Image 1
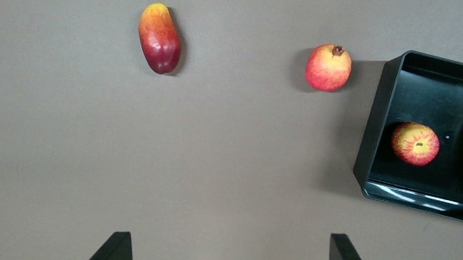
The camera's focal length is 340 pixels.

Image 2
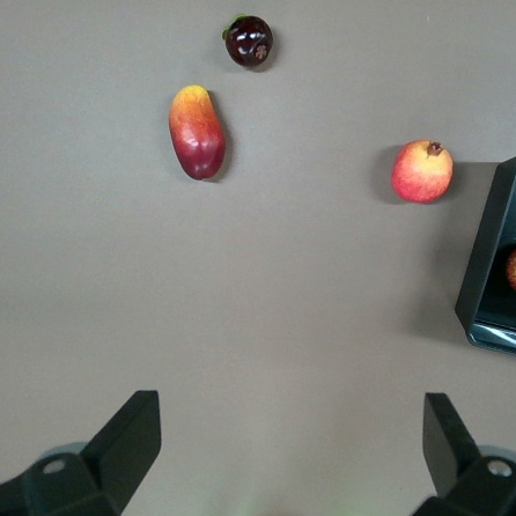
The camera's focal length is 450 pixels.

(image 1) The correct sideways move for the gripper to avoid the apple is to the left.
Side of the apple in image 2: right.
